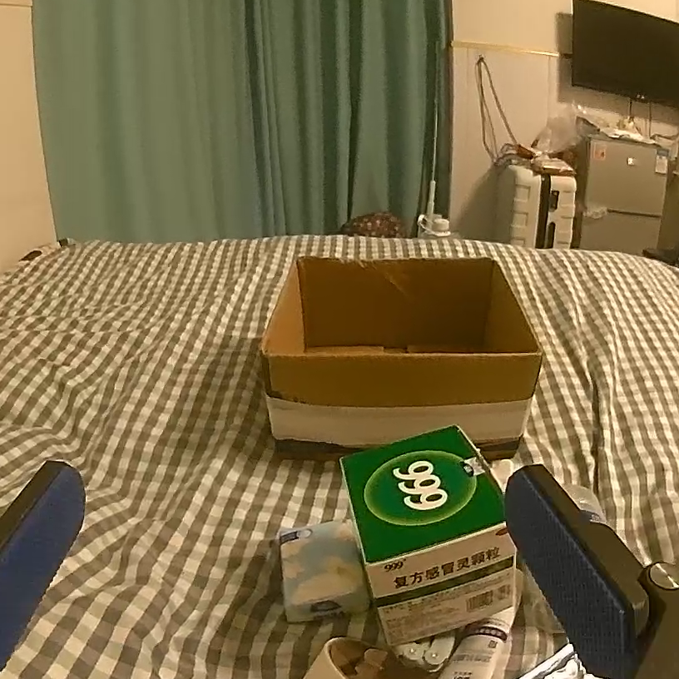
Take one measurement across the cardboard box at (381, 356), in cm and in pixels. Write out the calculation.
Real span ≈ 21.1 cm
Opposite edges: (262, 356), (542, 356)
Span in the image = 542 − 262 = 280 px
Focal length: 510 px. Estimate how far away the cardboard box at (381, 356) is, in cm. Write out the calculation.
Depth = focal length × real span ÷ span in the image = 510 × 21.1 ÷ 280 = 38.4 cm
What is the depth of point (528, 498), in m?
0.09
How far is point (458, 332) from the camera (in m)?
0.55
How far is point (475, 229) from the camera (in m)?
2.32
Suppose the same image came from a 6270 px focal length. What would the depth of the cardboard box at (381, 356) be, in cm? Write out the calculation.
Depth = focal length × real span ÷ span in the image = 6270 × 21.1 ÷ 280 = 472.5 cm
